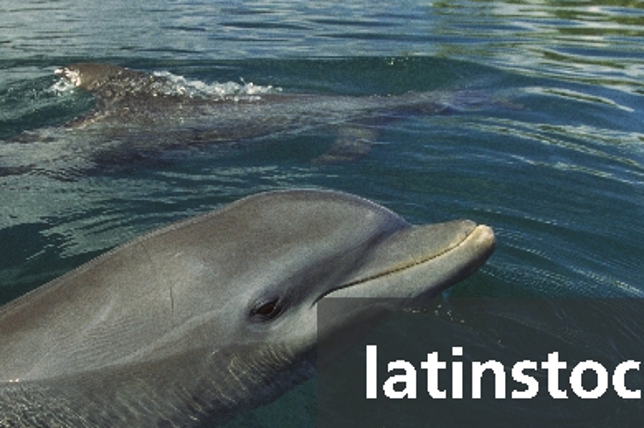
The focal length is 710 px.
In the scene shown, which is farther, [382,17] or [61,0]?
[61,0]

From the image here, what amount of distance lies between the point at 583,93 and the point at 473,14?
34.0 ft

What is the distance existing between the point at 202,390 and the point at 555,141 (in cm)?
550

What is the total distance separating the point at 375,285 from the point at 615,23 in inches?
609

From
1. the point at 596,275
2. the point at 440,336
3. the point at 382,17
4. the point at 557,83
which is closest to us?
the point at 440,336

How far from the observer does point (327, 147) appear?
7182 millimetres

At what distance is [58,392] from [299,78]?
915 cm

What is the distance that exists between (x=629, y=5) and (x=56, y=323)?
20.7m

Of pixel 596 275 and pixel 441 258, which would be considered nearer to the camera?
pixel 441 258

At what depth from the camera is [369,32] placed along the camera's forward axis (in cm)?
1658

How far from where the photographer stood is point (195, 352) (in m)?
3.02

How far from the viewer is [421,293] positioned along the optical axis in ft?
10.6

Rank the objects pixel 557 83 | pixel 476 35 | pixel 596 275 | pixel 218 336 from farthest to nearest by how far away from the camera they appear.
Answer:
pixel 476 35
pixel 557 83
pixel 596 275
pixel 218 336

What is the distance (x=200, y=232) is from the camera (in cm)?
311

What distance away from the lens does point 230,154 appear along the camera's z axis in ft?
22.5

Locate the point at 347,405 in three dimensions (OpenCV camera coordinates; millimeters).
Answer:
(101, 854, 3232)

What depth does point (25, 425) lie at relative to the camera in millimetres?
2635

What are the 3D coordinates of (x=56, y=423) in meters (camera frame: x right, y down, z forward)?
(-1.03, 0.81, 2.67)

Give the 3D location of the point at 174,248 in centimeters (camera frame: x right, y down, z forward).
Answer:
(-65, 15, 306)

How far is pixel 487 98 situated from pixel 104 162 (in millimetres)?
5147

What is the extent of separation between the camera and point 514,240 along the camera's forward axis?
5021mm

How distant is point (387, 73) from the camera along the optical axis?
11.8 metres
